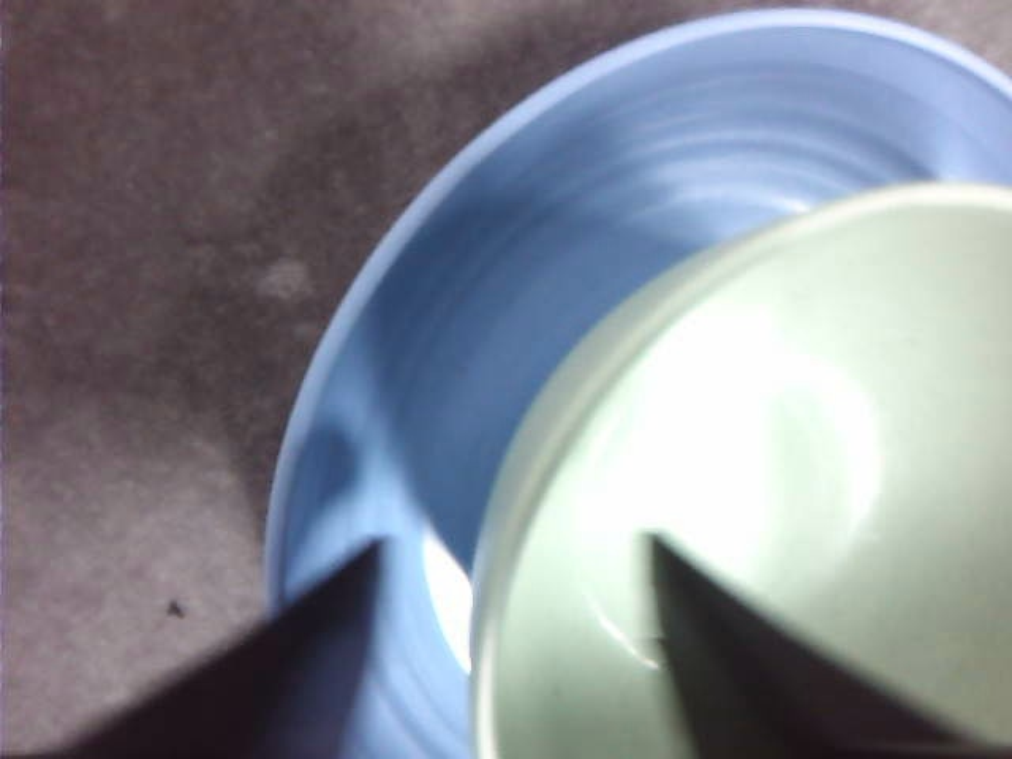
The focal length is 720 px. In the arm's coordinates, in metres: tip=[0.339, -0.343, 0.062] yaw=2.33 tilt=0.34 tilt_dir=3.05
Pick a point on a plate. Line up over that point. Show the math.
Plate: at (476, 302)
Where the gripper would land: (485, 501)
Gap right in the image ≈ -0.002 m
Gap up in the image ≈ 0.042 m
Image right, in the arm's axes = (cos(yaw), sin(yaw)) = (cos(2.33), sin(2.33)) = (-0.688, 0.725)
Image up, in the arm's axes = (-sin(yaw), cos(yaw)) = (-0.725, -0.688)
Move = gap right · image right + gap up · image up = -0.002 · (-0.688, 0.725) + 0.042 · (-0.725, -0.688) = (-0.029, -0.030) m
Target = tip + move = (0.339, -0.343) + (-0.029, -0.030) = (0.310, -0.373) m
Distance to move = √((-0.029)² + (-0.030)²) = 0.042 m
Lined up before moving (within 0.02 m)? 0.042 ≥ 0.02, so no
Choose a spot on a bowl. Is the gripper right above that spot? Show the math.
Bowl: at (759, 459)
Where the gripper would land: (485, 501)
Gap right in the image ≈ 0.061 m
Gap up in the image ≈ 0.007 m
Image right, in the arm's axes = (cos(yaw), sin(yaw)) = (cos(2.33), sin(2.33)) = (-0.688, 0.725)
Image up, in the arm's axes = (-sin(yaw), cos(yaw)) = (-0.725, -0.688)
Move = gap right · image right + gap up · image up = 0.061 · (-0.688, 0.725) + 0.007 · (-0.725, -0.688) = (-0.047, 0.039) m
Target = tip + move = (0.339, -0.343) + (-0.047, 0.039) = (0.292, -0.304) m
Distance to move = √((-0.047)² + 0.039²) = 0.061 m
Lined up (within 0.02 m)? 0.061 ≥ 0.02, so no
